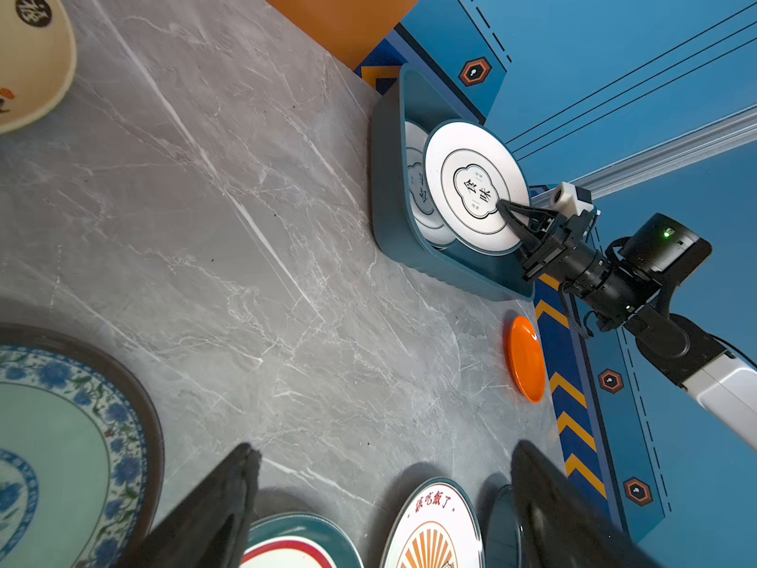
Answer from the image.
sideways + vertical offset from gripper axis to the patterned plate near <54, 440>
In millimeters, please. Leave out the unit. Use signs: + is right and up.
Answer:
[-170, -57]
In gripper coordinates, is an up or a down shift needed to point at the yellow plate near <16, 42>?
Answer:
up
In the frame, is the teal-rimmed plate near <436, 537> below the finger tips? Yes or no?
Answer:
yes
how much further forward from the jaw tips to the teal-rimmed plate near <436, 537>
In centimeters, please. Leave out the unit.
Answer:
12.7
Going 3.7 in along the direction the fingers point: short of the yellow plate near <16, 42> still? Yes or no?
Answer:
yes
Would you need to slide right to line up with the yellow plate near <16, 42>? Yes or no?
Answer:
no
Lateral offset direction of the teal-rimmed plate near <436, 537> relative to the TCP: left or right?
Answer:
right
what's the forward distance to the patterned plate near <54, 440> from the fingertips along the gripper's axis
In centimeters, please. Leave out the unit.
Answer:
5.3
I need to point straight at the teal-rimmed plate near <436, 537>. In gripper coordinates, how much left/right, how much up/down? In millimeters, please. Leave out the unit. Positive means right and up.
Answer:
[57, -297]
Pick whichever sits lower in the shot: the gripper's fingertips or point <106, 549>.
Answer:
point <106, 549>
